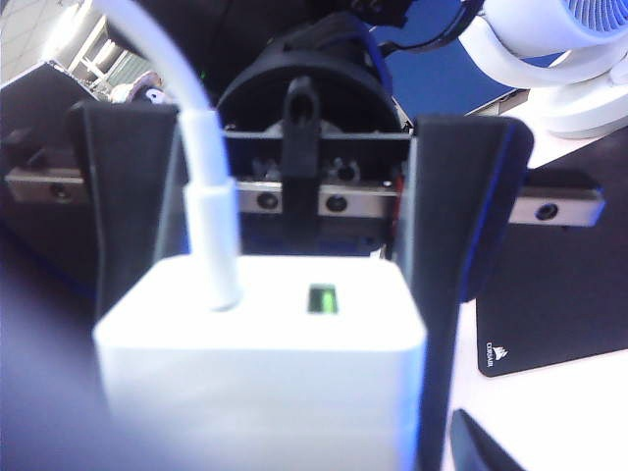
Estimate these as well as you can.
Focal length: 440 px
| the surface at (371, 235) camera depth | 0.133 m. |
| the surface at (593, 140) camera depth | 0.604 m. |
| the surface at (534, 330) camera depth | 0.465 m. |
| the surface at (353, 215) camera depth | 0.129 m. |
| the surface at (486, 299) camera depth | 0.537 m. |
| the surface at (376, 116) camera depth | 0.133 m. |
